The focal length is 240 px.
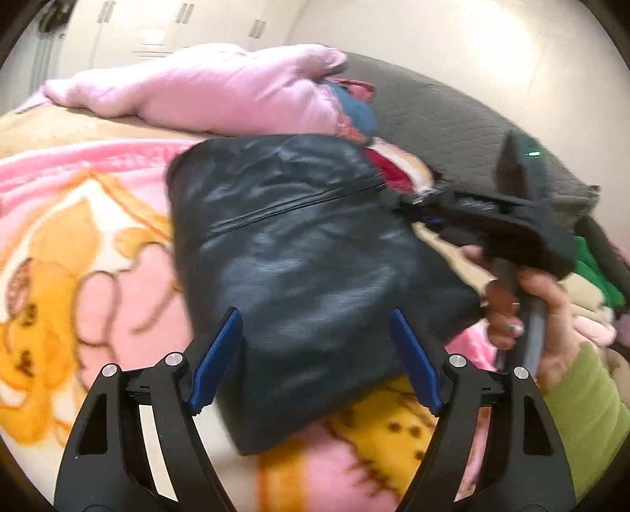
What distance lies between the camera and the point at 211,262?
0.542 feet

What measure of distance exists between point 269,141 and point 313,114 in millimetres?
615

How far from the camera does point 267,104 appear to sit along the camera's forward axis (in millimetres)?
580

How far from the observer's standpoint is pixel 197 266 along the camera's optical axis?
0.17 m

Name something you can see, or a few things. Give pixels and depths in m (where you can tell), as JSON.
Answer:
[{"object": "dark navy leather-look zip jacket", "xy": [299, 252], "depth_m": 0.170}, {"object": "pink cartoon-print fleece blanket", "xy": [99, 221]}]

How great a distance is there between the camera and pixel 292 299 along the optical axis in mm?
146

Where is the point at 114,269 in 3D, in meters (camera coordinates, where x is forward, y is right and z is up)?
(0.195, -0.214, -0.020)

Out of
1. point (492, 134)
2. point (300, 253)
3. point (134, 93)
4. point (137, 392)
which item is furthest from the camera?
point (492, 134)

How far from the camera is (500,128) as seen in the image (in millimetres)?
802

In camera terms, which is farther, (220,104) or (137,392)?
(220,104)

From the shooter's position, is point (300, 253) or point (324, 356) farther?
point (300, 253)

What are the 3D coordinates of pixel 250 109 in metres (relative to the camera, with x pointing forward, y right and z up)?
(0.568, -0.175, 0.387)

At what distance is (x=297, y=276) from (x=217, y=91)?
1.965 ft

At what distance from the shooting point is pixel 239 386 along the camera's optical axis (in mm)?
115

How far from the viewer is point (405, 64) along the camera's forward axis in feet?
3.87

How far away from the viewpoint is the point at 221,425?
0.14 m

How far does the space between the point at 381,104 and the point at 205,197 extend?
135.1cm

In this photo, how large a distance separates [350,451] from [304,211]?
0.688ft
